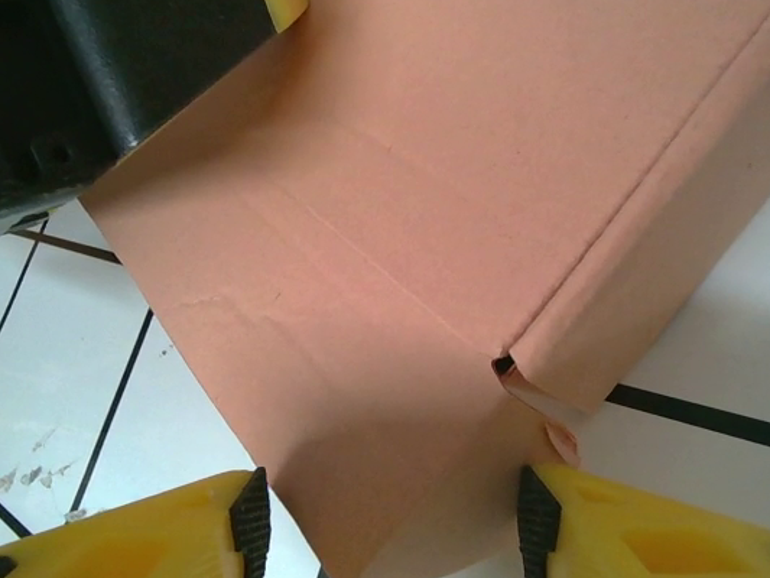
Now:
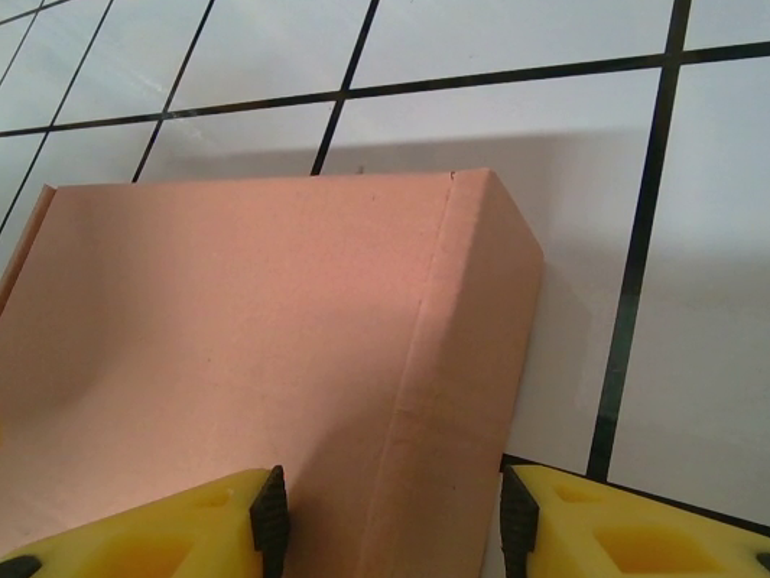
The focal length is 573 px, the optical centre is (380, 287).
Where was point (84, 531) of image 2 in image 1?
on the gripper
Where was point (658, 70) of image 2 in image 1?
out of view
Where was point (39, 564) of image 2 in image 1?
on the gripper
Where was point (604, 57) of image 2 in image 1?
out of view
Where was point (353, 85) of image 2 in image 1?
out of view
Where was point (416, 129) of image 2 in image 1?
out of view
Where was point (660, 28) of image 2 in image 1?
out of view
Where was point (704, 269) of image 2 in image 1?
out of view
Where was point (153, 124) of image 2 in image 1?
out of view
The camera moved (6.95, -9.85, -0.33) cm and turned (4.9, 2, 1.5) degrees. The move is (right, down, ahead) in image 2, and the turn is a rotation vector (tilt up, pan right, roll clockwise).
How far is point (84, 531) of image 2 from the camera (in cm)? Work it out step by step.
Same point in image 1: it moves with the camera, so can't triangulate
Depth by eye ≈ 7.0 cm
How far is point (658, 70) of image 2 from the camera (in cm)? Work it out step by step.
Same point in image 1: out of view, so can't triangulate
Depth by eye ≈ 13.5 cm
